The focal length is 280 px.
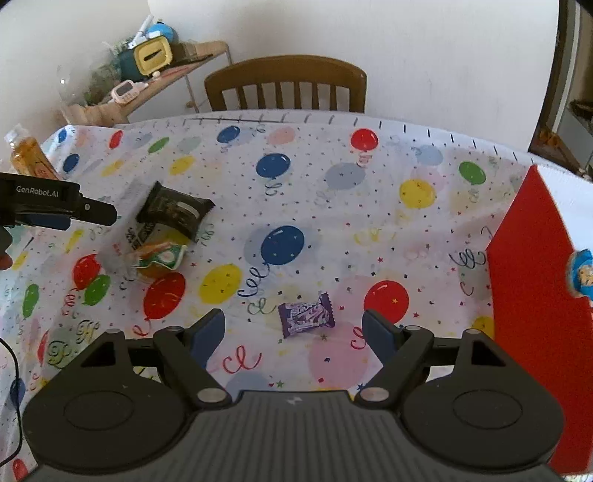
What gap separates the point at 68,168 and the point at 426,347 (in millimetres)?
679

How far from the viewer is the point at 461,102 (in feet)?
2.620

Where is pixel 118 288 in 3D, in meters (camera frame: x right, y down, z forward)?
(-0.182, 0.042, 0.246)

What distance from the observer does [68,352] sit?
19.9 cm

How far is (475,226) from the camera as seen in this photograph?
0.241 metres

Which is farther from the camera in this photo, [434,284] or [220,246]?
[220,246]

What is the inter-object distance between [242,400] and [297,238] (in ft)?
0.691

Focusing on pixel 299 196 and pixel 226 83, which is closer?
pixel 299 196

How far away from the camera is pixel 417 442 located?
0.129 feet

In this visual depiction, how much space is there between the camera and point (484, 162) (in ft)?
0.995

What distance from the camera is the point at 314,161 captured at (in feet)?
1.086

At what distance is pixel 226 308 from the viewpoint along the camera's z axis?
221mm

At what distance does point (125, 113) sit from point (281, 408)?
29.13 inches

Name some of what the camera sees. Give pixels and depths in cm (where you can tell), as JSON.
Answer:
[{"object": "purple candy", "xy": [306, 313], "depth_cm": 21.0}, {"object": "blue-wrapped snack", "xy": [582, 273]}, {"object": "dark packet", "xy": [174, 210], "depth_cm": 26.0}, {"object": "orange bottle", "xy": [30, 159]}, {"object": "red box", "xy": [534, 282]}]

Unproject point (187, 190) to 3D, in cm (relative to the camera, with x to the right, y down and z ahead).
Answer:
(-13.4, -7.3, 32.9)

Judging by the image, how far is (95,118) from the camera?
52.5cm

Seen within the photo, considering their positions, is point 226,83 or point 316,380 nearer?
point 316,380

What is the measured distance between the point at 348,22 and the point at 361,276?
94.0cm
